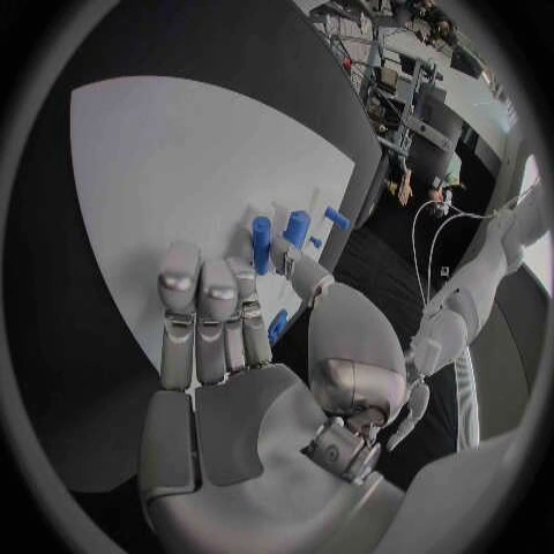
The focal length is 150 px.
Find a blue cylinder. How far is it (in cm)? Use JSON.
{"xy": [260, 225], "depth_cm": 11.7}
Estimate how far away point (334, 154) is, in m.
0.18
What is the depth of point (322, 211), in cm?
23.6
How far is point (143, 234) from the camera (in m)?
0.07
